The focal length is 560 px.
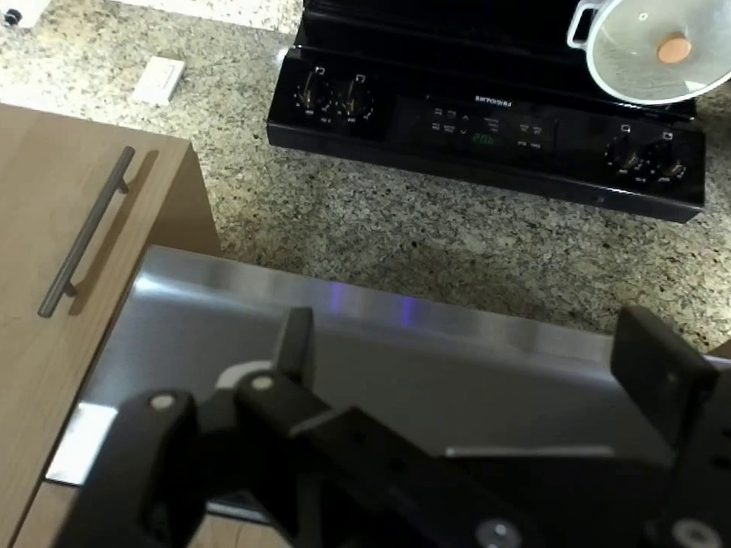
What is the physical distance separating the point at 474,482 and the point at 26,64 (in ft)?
4.188

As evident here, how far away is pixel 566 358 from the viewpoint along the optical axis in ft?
1.279

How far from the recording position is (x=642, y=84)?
94.1 centimetres

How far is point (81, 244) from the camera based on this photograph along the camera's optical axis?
541 millimetres

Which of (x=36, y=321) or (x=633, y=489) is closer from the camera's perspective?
(x=633, y=489)

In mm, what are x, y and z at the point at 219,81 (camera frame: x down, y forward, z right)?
(-384, 1109, -290)

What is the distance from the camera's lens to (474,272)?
38.21 inches

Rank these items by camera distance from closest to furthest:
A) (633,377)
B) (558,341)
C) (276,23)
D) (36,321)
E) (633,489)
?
(633,489) → (633,377) → (558,341) → (36,321) → (276,23)

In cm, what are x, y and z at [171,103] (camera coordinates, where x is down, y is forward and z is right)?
(-32.8, 107.0, -37.1)

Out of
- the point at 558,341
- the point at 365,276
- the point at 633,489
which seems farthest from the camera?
the point at 365,276

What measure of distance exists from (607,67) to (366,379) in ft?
2.530

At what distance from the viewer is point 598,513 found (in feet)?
0.274

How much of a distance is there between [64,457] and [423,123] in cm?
76.8

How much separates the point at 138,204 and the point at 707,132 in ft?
3.783

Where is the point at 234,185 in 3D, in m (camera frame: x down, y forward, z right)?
(-0.159, 0.998, -0.235)

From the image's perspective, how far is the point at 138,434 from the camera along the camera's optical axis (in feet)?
0.319

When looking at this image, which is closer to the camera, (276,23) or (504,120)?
(504,120)

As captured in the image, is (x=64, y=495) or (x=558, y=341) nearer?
(x=558, y=341)

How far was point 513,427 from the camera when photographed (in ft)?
1.386

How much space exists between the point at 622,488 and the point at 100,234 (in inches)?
22.86

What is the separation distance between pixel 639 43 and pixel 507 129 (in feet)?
0.780

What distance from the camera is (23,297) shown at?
52.8cm

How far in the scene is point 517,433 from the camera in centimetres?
42.6
